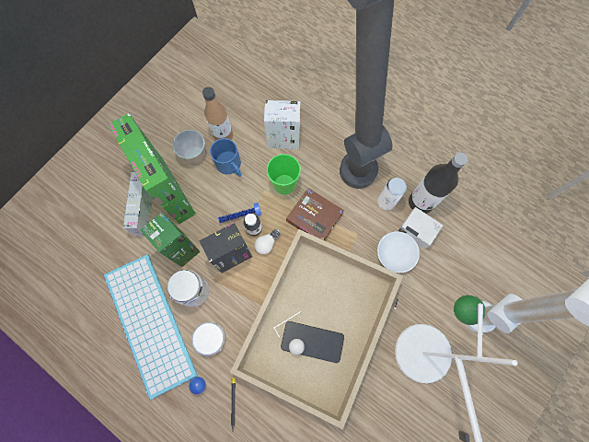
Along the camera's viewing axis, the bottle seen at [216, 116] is 111.7 cm out.
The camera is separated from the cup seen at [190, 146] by 125.0 cm.
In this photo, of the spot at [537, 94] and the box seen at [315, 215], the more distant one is the spot at [537, 94].
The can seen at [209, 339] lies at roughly 106.9 cm from the camera.
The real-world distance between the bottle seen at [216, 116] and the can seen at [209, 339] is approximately 59.1 cm.
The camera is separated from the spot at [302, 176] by 123.1 cm.
